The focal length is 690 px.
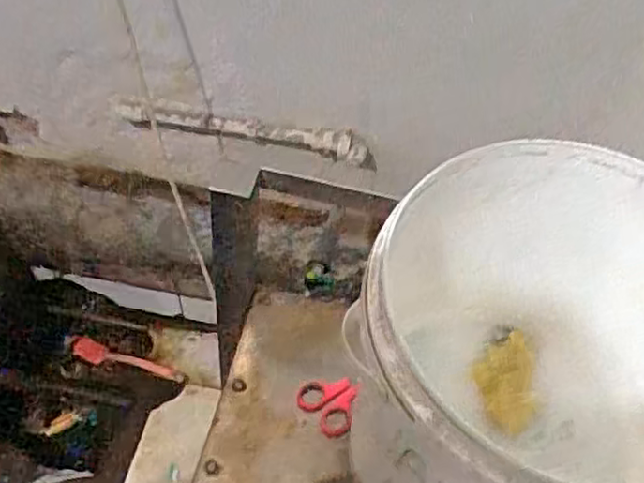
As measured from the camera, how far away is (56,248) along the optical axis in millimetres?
1495

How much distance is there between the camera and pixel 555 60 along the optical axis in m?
0.980

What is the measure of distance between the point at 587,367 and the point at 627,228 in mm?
148

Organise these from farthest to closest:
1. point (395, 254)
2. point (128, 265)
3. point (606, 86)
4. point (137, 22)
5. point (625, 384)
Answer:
point (128, 265) → point (137, 22) → point (606, 86) → point (395, 254) → point (625, 384)

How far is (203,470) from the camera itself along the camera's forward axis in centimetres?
69.9

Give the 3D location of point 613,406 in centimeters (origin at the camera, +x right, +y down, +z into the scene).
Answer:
(28.2, 15.9, 64.2)

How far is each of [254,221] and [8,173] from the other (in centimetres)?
47.3

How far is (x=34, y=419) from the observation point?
5.185 ft

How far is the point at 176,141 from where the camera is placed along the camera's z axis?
3.915ft

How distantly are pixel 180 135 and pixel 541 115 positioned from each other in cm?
58.5

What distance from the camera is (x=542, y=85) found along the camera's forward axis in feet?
3.393

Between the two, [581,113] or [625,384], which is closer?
[625,384]

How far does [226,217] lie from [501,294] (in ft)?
2.327

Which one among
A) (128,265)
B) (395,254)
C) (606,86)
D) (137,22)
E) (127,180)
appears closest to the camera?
(395,254)

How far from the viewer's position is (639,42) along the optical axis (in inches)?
38.28

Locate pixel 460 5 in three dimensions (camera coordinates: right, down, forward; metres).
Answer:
(0.152, -0.254, 0.780)

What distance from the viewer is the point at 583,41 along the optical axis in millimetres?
960

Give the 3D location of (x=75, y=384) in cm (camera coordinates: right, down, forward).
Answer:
(-58.4, 34.1, 161.0)

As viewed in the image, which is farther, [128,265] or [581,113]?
[128,265]

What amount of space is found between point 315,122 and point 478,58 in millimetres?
341

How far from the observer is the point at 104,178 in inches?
51.02

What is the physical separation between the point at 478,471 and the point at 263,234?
95.8 centimetres
